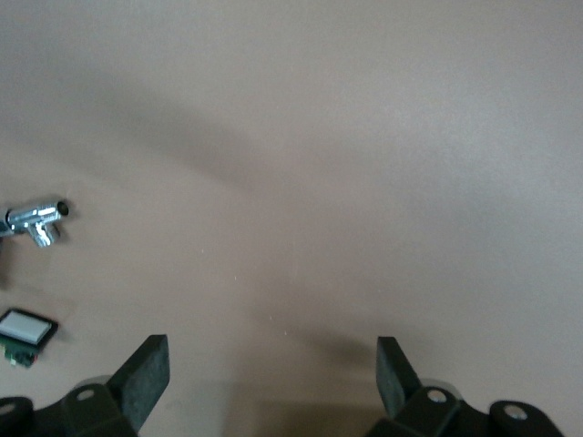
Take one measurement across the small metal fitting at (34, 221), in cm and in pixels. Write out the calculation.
Real size ≈ 3.6 cm
Edge pixels: (34, 202), (34, 242)
Size in pixels = 242 − 202 = 40 px
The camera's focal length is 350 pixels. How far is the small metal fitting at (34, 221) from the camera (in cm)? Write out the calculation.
Depth = focal length × real size / size in pixels = 350 × 3.6 / 40 = 31.5 cm
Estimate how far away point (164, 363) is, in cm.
15.1
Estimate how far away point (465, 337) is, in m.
0.390
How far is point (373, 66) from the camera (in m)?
0.280
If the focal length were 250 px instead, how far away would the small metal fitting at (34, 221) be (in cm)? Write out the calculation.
Depth = focal length × real size / size in pixels = 250 × 3.6 / 40 = 22.5 cm
